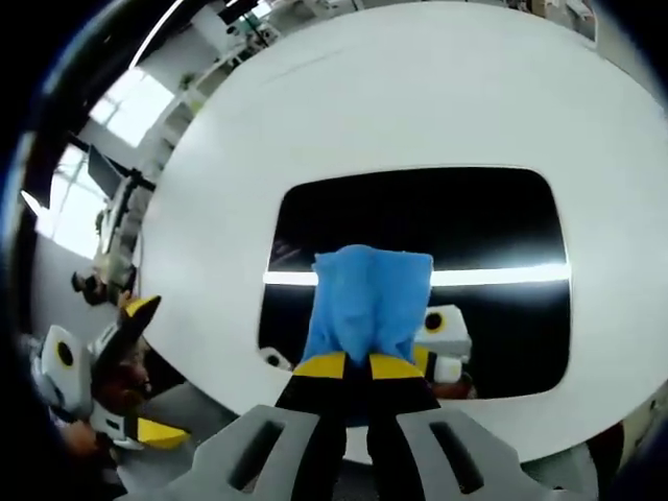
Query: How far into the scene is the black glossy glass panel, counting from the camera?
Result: 132 mm
